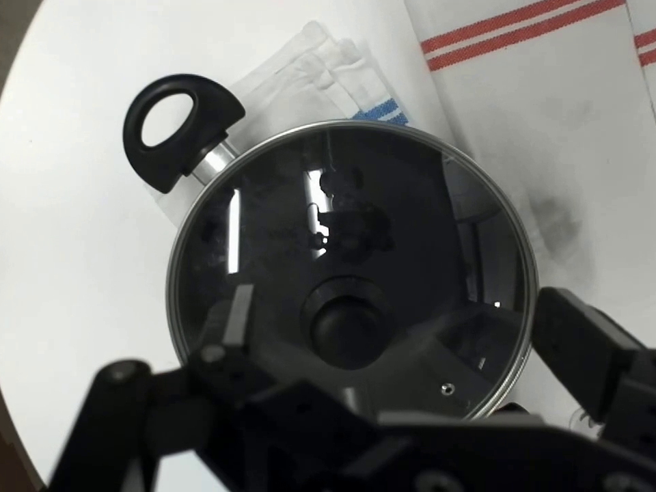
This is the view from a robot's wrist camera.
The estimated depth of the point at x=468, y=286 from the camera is 12.8 inches.
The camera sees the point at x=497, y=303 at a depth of 12.9 inches.
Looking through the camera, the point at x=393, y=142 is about 12.4 inches away.
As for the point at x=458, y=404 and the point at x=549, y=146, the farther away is the point at x=549, y=146.
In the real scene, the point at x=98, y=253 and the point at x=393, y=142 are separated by 11.5 inches, point to point.
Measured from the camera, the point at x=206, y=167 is 13.0 inches away.
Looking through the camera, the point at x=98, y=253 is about 17.6 inches away.
